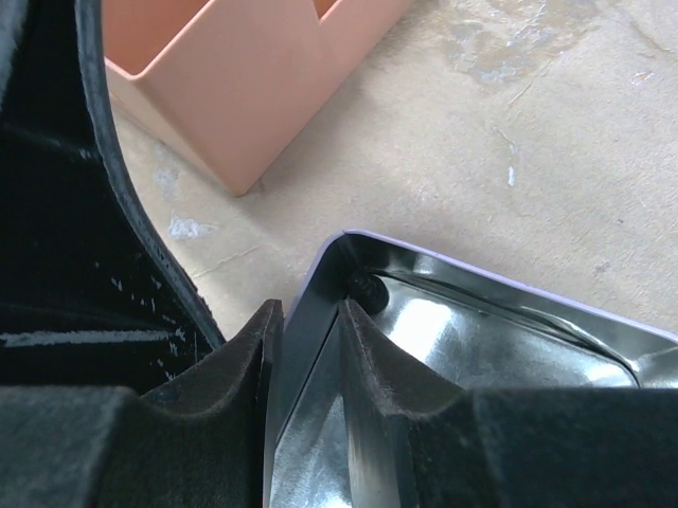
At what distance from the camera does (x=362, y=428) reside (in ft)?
0.276

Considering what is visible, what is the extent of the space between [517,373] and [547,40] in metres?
0.162

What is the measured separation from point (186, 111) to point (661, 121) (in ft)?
0.647

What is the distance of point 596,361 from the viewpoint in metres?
0.165

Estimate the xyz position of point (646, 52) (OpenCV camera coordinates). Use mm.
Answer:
(138, -91, 214)

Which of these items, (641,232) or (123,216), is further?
(641,232)

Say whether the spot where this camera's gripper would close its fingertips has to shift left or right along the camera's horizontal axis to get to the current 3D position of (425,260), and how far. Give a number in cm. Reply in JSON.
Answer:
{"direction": "right", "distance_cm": 3.9}

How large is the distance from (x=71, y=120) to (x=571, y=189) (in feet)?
0.617

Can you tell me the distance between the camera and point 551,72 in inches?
8.71

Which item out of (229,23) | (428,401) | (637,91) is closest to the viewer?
(428,401)

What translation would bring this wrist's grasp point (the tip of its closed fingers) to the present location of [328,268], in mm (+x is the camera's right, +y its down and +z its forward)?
(6, -13, 12)

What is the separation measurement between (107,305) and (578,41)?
0.772 ft

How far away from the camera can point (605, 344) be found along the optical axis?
15.7 cm

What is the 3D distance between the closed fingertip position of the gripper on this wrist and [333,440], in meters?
0.063

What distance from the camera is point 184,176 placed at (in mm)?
248

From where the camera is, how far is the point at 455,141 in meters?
0.220

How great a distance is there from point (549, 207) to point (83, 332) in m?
0.180

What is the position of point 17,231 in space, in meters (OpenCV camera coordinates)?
(-0.061, -0.004, 0.084)

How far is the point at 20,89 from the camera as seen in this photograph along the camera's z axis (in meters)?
0.074

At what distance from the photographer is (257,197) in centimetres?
23.3

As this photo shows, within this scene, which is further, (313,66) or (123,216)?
(313,66)

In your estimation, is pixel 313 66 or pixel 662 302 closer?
pixel 662 302

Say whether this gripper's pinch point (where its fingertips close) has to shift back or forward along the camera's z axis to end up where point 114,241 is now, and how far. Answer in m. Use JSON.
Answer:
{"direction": "back", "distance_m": 0.054}

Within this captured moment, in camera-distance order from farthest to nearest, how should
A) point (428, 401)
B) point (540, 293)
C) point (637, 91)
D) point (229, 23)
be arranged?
point (637, 91)
point (229, 23)
point (540, 293)
point (428, 401)

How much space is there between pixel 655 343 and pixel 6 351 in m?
0.168

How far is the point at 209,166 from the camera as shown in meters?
0.208

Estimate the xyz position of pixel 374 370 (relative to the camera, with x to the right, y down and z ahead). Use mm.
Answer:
(7, 22, 87)
